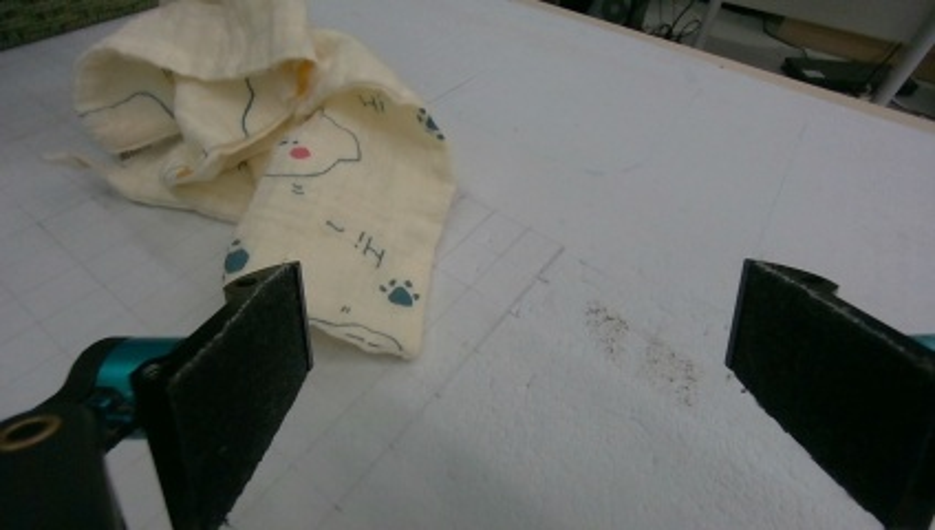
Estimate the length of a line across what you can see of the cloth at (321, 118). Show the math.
True size ≈ 9.8 cm
Endpoints: (236, 222), (373, 55)
Size in pixels = √((373 − 236)² + (222 − 55)²) = 216 px
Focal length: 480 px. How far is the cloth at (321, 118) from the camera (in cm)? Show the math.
Distance from the camera = focal length × true size / size in pixels = 480 × 9.8 / 216 = 21.8 cm
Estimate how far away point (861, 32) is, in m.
1.46
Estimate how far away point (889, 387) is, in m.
0.06
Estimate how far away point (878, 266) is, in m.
0.23
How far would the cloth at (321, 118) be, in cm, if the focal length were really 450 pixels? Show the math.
Distance from the camera = focal length × true size / size in pixels = 450 × 9.8 / 216 = 20.4 cm
